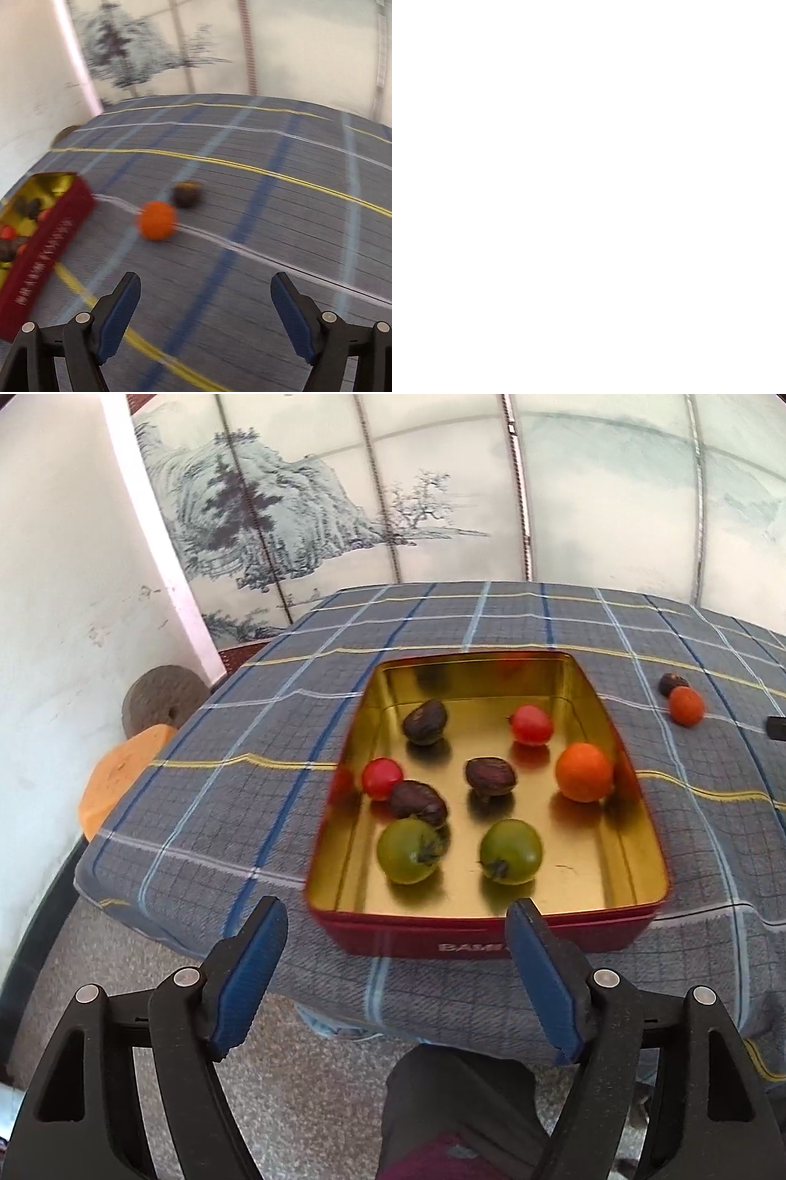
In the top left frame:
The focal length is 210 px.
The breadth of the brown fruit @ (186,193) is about 32 millimetres.
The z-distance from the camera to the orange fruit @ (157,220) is 181 millimetres.
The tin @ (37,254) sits 169 millimetres from the camera.
